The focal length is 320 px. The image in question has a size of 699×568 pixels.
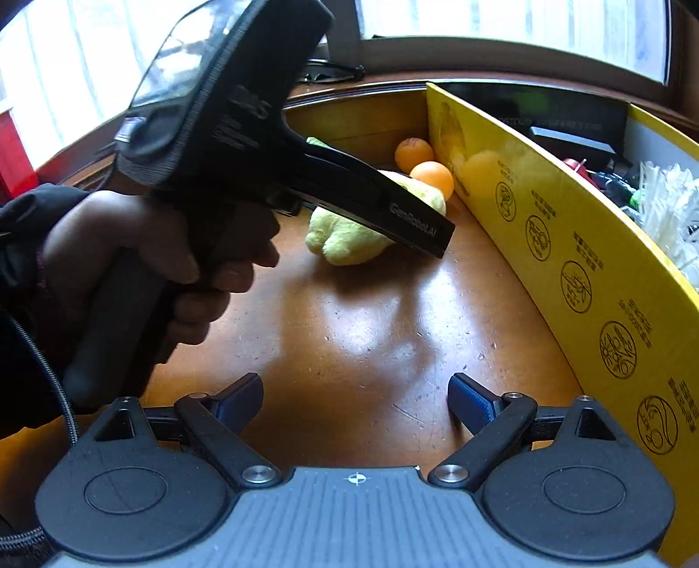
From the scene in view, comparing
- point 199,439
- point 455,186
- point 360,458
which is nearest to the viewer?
point 199,439

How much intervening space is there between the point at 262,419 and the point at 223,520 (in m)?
0.140

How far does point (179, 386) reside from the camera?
19.2 cm

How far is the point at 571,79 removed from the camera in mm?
360

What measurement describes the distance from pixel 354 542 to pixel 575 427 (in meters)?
0.063

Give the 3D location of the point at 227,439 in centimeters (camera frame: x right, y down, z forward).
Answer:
(-3.0, 3.3, 6.7)

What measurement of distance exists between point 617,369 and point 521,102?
1.079 feet

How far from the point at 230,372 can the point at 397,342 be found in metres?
0.108

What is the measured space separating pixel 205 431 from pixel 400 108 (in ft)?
1.122

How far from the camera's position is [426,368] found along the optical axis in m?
0.182

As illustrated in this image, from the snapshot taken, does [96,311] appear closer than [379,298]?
Yes

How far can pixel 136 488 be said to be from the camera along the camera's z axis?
4.1 cm

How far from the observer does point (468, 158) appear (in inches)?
9.68

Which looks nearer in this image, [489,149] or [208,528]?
[208,528]

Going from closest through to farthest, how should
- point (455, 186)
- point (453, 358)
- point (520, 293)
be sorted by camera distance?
point (453, 358)
point (520, 293)
point (455, 186)

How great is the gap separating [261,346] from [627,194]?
0.963ft

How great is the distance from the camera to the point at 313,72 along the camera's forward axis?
34.1 centimetres

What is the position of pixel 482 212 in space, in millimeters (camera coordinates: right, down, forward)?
(106, -72, 254)

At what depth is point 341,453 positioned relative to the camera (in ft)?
0.508

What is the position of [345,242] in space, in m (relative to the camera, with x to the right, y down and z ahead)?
(-0.007, -0.037, 0.214)

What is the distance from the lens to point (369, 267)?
244 millimetres

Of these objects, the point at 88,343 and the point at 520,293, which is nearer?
the point at 88,343

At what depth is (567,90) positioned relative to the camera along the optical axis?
0.286 meters
